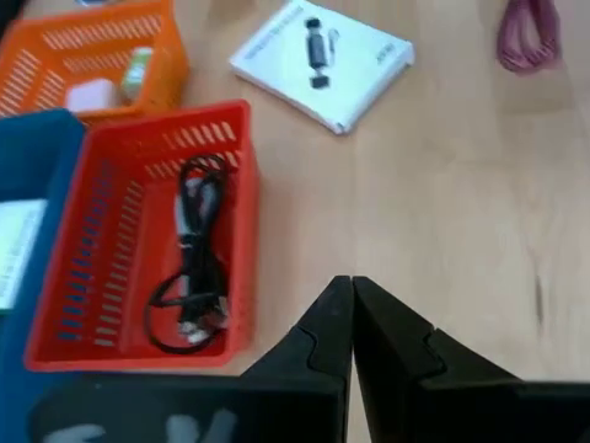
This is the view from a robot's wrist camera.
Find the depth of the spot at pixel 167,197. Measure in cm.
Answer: About 28 centimetres
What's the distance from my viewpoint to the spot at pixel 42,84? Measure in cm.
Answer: About 34 centimetres
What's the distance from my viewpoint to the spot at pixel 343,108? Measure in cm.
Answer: About 27 centimetres
